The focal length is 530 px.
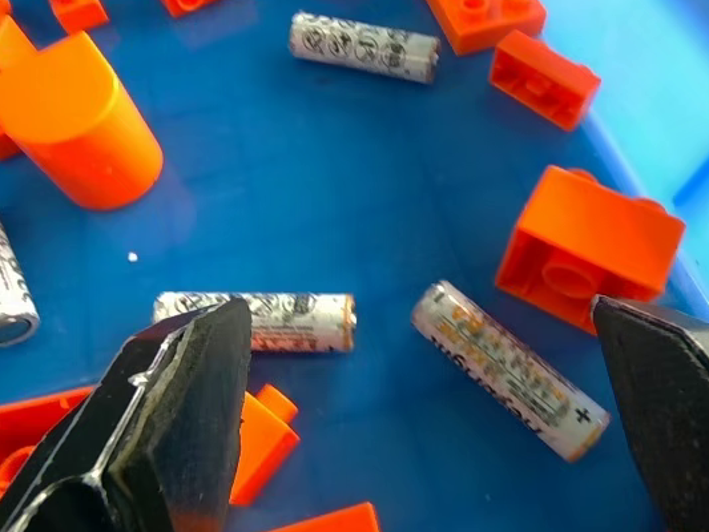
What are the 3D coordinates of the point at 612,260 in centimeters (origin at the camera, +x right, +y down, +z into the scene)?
(5.1, -0.1, 10.2)

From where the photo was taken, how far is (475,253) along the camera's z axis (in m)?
0.136

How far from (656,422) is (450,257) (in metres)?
0.068

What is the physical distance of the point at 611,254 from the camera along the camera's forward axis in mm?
102

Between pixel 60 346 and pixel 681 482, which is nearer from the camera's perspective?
pixel 681 482

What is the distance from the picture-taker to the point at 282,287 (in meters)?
0.137

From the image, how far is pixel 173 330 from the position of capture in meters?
0.078

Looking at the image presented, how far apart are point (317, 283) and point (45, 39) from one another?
13.6cm

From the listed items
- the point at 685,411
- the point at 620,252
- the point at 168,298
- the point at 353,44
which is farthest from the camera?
the point at 353,44

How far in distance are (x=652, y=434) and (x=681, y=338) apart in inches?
0.64

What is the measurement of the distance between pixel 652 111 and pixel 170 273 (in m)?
0.130

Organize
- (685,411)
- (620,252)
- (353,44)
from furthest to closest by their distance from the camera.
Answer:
(353,44)
(620,252)
(685,411)

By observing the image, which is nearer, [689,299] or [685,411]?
[685,411]

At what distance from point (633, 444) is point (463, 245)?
2.59 inches

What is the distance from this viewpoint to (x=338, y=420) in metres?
0.121

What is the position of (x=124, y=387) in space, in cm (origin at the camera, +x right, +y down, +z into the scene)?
(-2.9, 1.5, 6.5)

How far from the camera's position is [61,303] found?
0.141 metres

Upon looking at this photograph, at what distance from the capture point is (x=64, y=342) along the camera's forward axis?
136 mm

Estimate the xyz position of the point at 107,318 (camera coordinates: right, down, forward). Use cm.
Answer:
(-6.5, 1.4, 13.8)

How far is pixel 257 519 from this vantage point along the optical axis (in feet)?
0.365

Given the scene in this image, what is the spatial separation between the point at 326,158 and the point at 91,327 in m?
0.079

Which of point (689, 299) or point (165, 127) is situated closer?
point (689, 299)

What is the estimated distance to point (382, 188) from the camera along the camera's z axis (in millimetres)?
148
